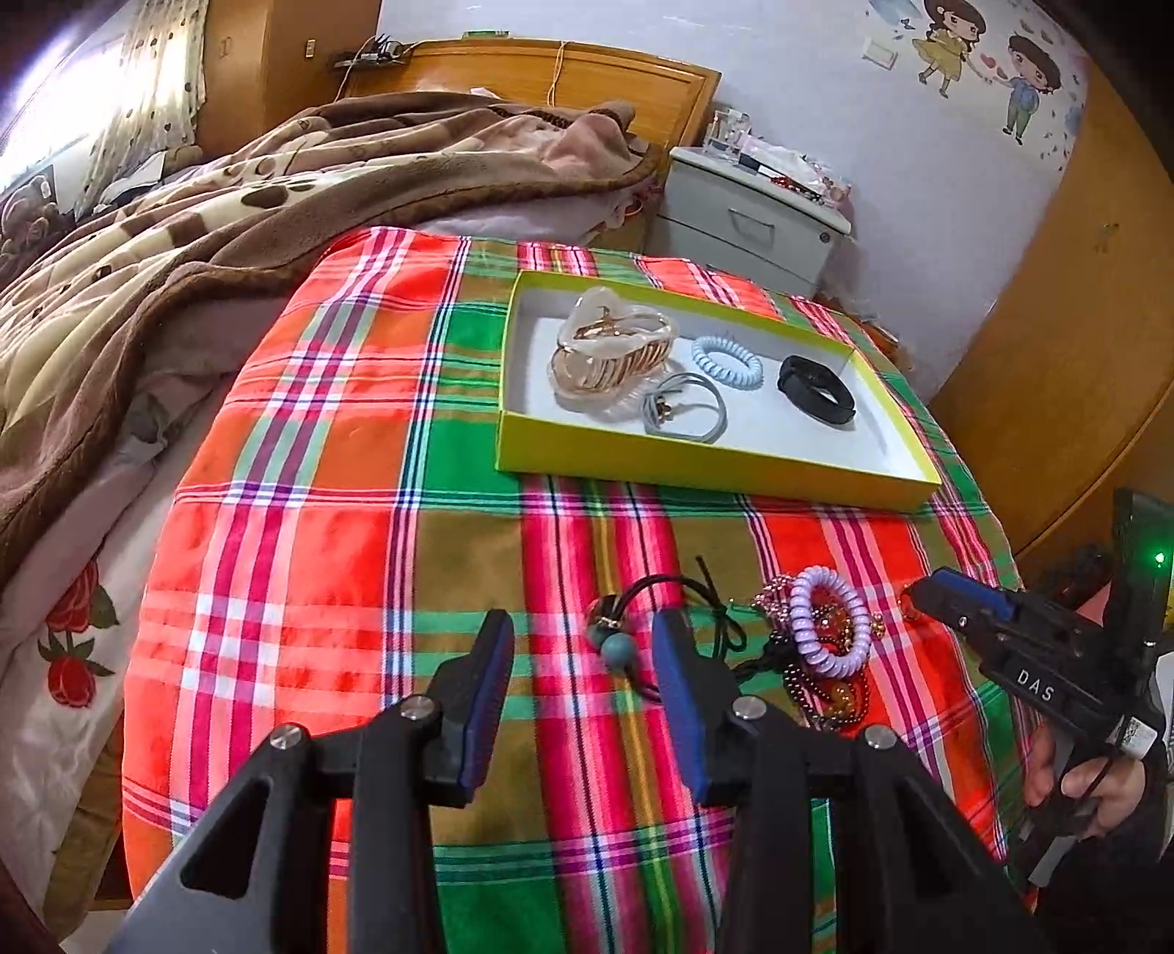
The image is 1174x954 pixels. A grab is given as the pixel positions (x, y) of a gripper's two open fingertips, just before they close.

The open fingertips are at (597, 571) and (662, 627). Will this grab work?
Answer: Yes

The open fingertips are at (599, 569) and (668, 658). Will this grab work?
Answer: Yes

